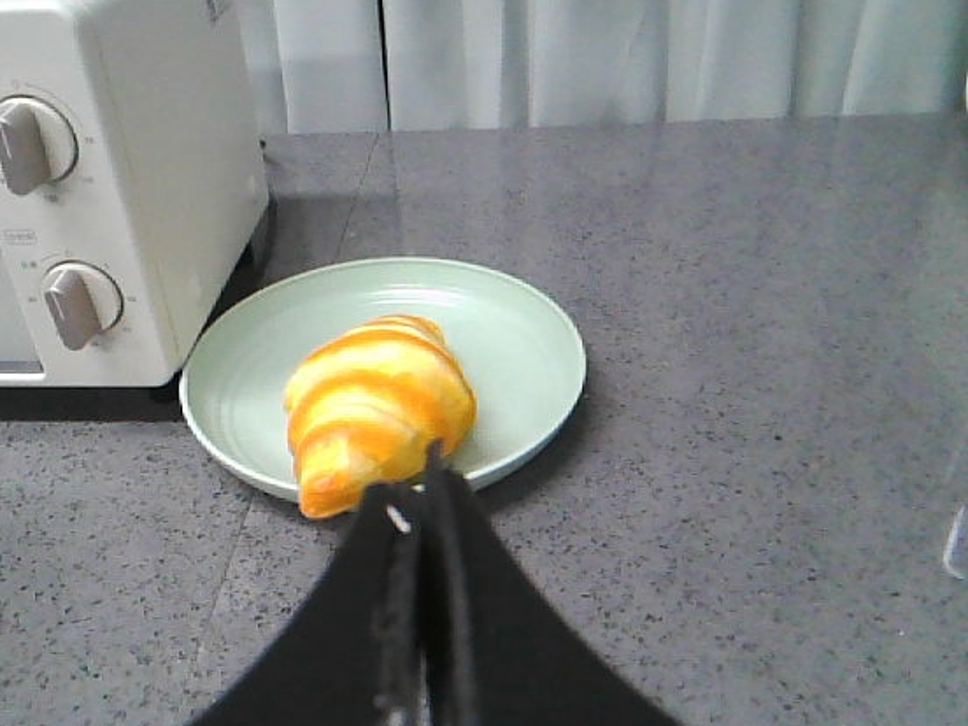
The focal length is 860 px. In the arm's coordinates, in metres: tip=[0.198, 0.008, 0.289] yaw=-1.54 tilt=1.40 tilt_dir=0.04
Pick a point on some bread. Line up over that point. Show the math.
Bread: pixel (370, 404)
Where the gripper would land: below the picture
Error right in the picture ≈ -0.026 m
Error up in the picture ≈ 0.191 m
Picture right, in the arm's axes = (cos(yaw), sin(yaw)) = (cos(-1.54), sin(-1.54)) = (0.031, -1.000)
Picture up, in the arm's axes = (-sin(yaw), cos(yaw)) = (1.000, 0.031)
Move = error right × picture right + error up × picture up = -0.026 × (0.031, -1.000) + 0.191 × (1.000, 0.031) = (0.190, 0.032) m
New position = tip + move = (0.198, 0.008) + (0.190, 0.032) = (0.388, 0.040) m
Length of the move = √(0.190² + 0.032²) = 0.193 m
Lined up before the move (within 0.02 m)? 0.193 ≥ 0.02, so no
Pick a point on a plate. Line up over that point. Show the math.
Plate: pixel (521, 330)
Where the gripper would land: below the picture
Error right in the picture ≈ 0.045 m
Error up in the picture ≈ 0.306 m
Picture right, in the arm's axes = (cos(yaw), sin(yaw)) = (cos(-1.54), sin(-1.54)) = (0.031, -1.000)
Picture up, in the arm's axes = (-sin(yaw), cos(yaw)) = (1.000, 0.031)
Move = error right × picture right + error up × picture up = 0.045 × (0.031, -1.000) + 0.306 × (1.000, 0.031) = (0.307, -0.036) m
New position = tip + move = (0.198, 0.008) + (0.307, -0.036) = (0.505, -0.028) m
Length of the move = √(0.307² + (-0.036)²) = 0.309 m
Lined up before the move (within 0.02 m)? 0.309 ≥ 0.02, so no
